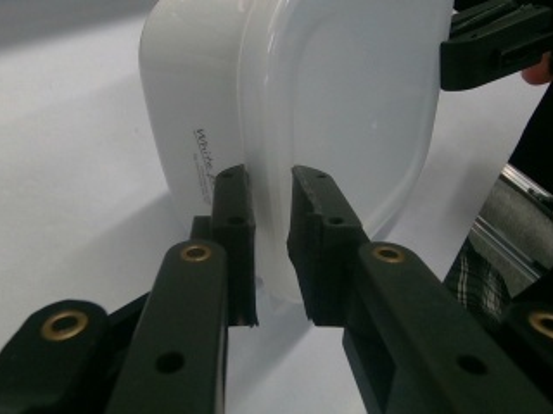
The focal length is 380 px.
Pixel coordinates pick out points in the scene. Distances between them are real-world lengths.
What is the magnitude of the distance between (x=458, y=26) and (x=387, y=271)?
0.492 feet

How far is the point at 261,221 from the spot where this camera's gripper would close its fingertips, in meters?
0.011

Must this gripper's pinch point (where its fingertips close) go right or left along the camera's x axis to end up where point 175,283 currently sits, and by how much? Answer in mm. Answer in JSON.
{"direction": "left", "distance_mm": 18}

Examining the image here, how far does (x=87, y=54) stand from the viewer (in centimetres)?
21.5

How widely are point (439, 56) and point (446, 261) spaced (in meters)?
0.121

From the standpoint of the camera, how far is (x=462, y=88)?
0.577ft

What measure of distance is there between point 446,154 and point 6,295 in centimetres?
29.4

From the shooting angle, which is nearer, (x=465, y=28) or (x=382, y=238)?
(x=465, y=28)

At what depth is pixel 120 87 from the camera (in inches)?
8.29

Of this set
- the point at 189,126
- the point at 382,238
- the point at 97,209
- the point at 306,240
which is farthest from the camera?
the point at 382,238

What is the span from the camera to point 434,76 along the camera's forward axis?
0.585ft

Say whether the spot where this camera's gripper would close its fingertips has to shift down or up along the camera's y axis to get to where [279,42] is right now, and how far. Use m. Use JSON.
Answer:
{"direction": "up", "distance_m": 0.048}

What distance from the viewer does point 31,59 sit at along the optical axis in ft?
0.647

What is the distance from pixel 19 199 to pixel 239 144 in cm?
10.5

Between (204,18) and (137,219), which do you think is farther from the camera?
(137,219)

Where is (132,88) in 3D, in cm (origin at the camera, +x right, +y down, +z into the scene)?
(-8.5, -7.0, 21.4)

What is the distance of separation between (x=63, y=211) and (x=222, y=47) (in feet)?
0.337

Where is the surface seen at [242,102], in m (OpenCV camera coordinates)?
(-0.010, -0.031, 0.111)

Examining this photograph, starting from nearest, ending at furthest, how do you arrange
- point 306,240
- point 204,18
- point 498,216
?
point 306,240, point 204,18, point 498,216

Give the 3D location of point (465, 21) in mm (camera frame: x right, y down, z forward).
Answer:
(84, -83, 174)

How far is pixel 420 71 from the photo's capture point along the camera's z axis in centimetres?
17.3

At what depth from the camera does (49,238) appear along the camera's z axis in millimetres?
150

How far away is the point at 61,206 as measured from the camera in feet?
0.524

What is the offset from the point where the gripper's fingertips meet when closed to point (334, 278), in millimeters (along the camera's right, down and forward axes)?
(12, 14, -26)

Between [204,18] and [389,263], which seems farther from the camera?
[204,18]

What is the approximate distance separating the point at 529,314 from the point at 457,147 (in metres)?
0.271

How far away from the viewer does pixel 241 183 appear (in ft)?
0.336
